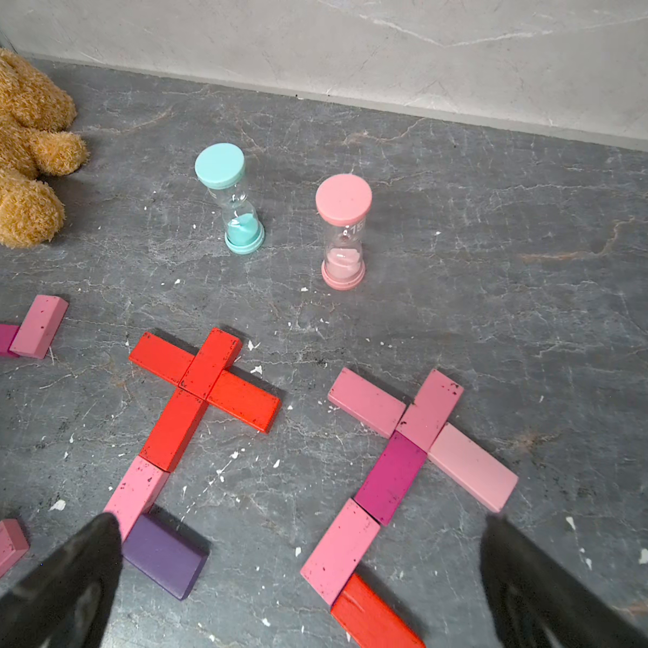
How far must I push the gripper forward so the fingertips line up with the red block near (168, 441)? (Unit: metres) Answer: 0.168
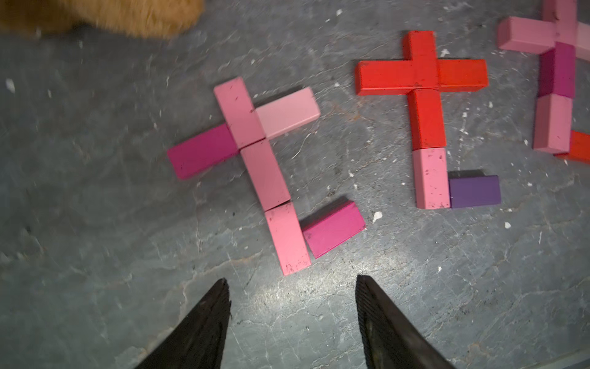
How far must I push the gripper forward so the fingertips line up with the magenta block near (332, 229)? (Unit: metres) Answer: 0.097
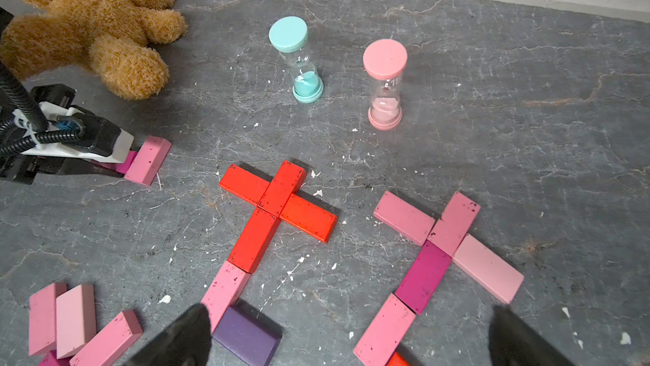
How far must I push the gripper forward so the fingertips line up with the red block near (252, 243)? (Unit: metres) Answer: 0.171
